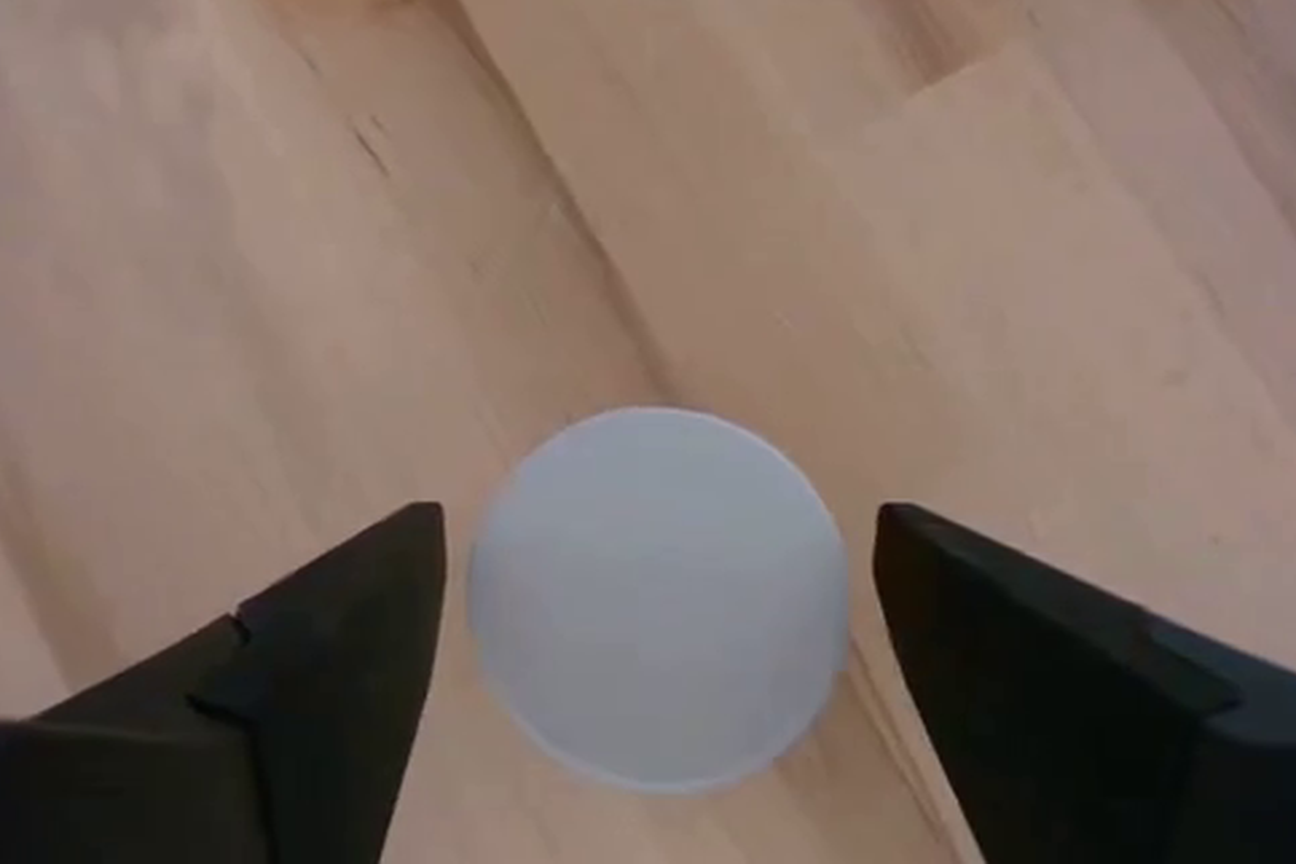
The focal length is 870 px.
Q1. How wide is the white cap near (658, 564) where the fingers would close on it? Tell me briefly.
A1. About 1.7 inches across.

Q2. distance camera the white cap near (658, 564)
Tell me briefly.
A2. That's 3.9 inches.

